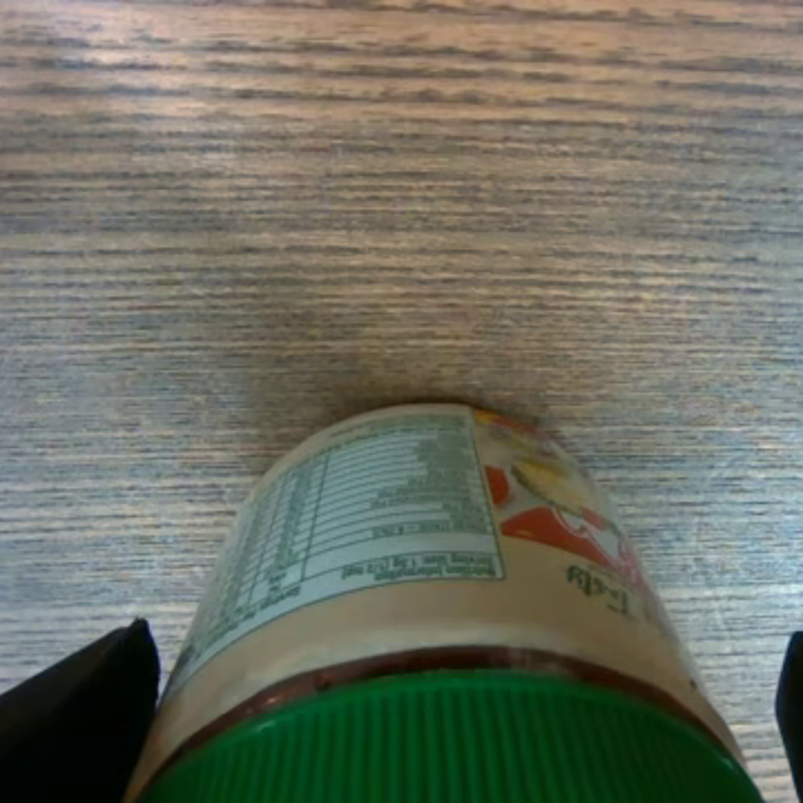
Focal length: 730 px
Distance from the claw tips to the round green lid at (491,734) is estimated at 3.8 cm.
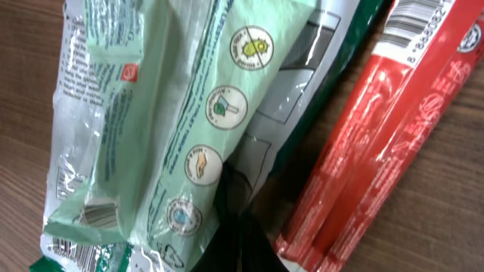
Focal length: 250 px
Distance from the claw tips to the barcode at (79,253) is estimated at 12.1 cm.
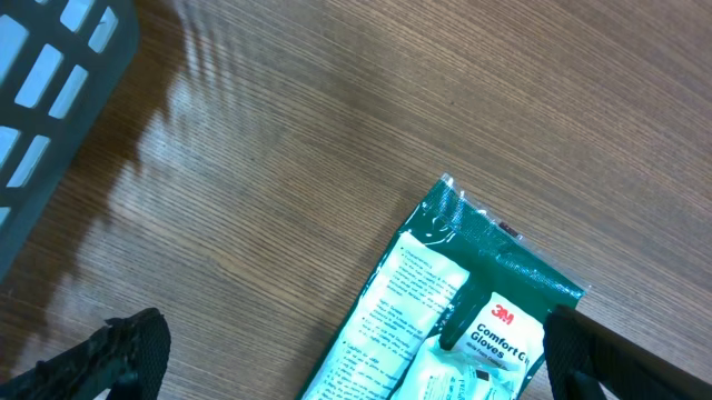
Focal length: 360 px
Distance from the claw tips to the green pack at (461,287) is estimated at 15.7 cm.
